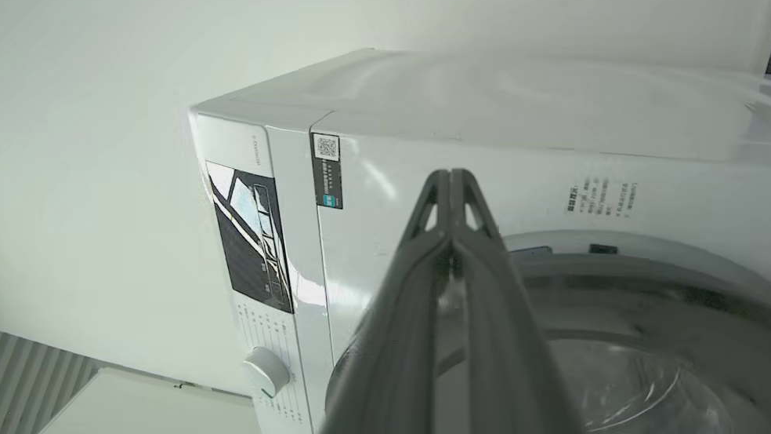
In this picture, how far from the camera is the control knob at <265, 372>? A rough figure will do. 42 cm
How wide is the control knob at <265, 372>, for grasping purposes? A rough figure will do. 5 cm
